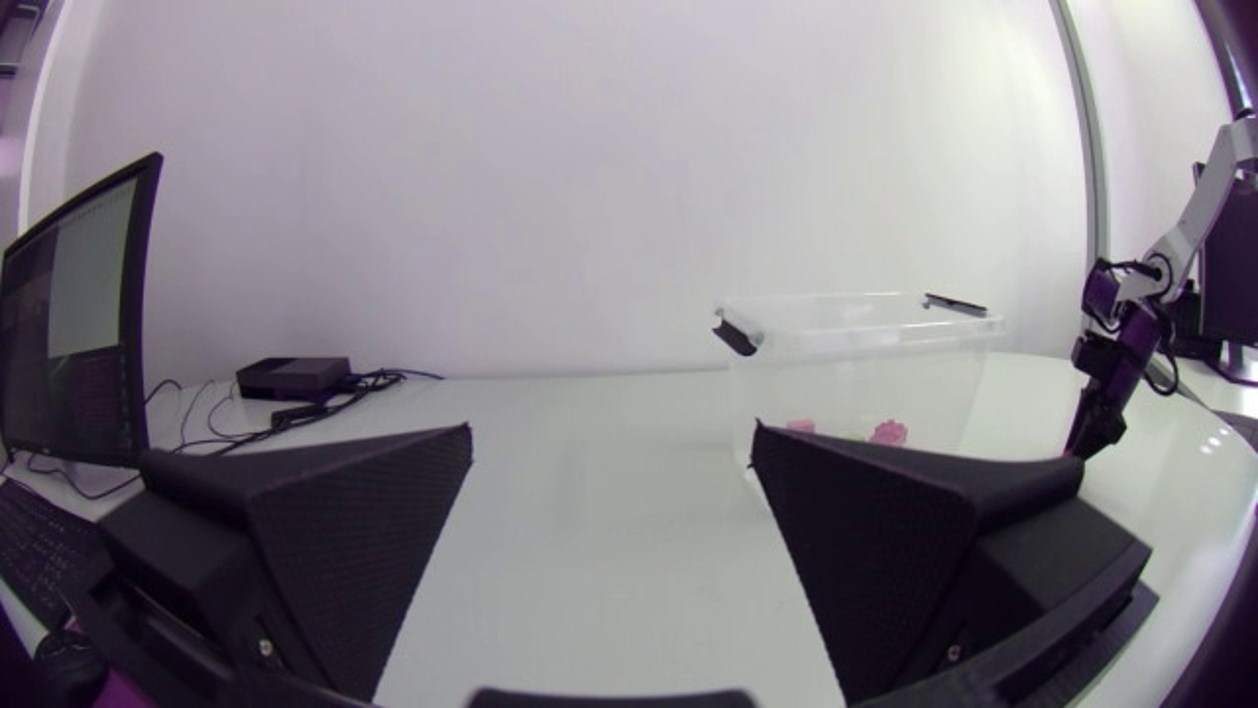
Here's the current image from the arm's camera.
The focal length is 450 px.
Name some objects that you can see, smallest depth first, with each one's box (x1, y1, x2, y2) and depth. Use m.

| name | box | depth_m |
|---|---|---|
| clear plastic storage box | [717, 293, 1004, 464] | 0.321 |
| pink object | [869, 419, 908, 446] | 0.339 |

